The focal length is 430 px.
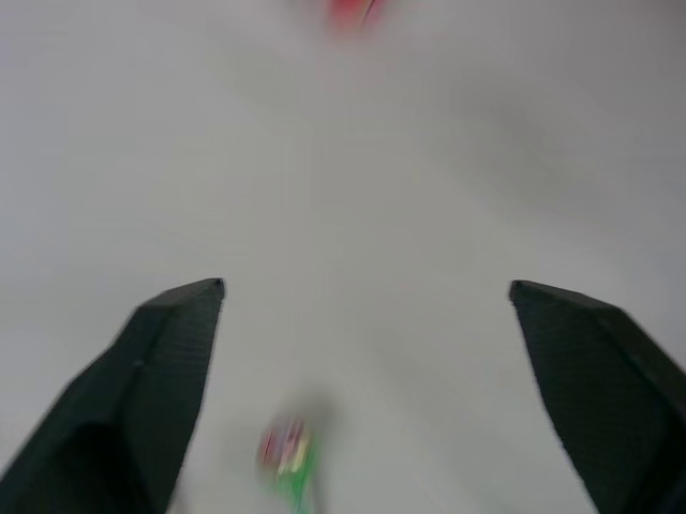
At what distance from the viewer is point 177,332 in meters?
0.073

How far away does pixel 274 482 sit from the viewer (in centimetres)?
16.4

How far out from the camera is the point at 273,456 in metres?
0.164

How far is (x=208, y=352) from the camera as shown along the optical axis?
9.1cm

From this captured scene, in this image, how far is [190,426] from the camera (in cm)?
8.0

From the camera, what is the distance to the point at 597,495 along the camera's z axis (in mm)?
69

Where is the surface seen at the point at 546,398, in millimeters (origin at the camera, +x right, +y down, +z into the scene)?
(41, 28, 85)

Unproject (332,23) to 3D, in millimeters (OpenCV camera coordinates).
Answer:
(-4, -104, 185)

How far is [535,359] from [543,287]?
16 mm

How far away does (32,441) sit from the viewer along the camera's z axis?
0.059 m

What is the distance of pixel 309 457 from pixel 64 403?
0.122 m

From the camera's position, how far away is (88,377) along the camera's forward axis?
0.204ft

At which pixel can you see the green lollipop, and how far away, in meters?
(287, 455), 0.165 meters
